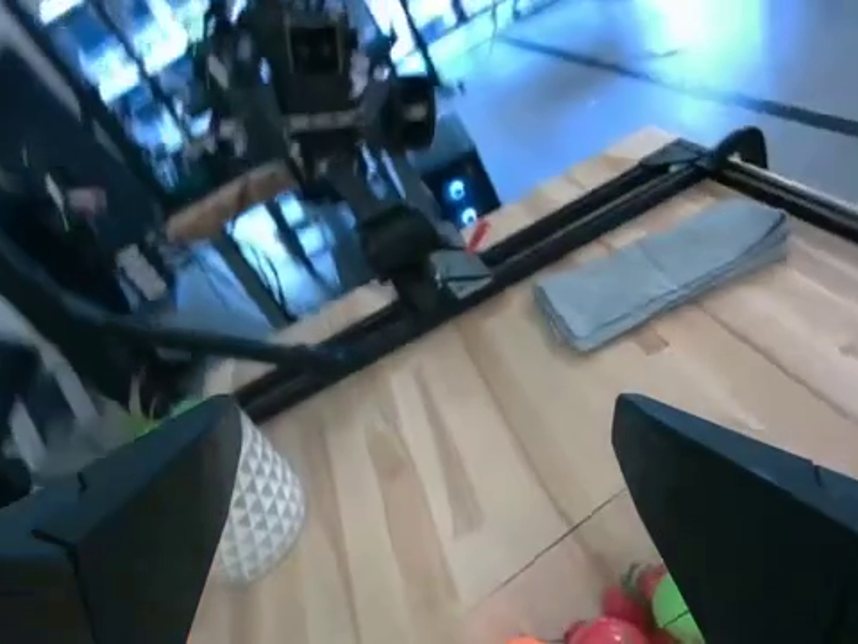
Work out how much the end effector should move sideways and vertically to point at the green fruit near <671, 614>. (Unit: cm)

right by 14.8 cm, then down by 21.3 cm

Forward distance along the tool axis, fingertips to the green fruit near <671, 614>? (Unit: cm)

15.0 cm

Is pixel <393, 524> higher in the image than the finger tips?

no

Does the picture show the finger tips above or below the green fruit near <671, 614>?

above

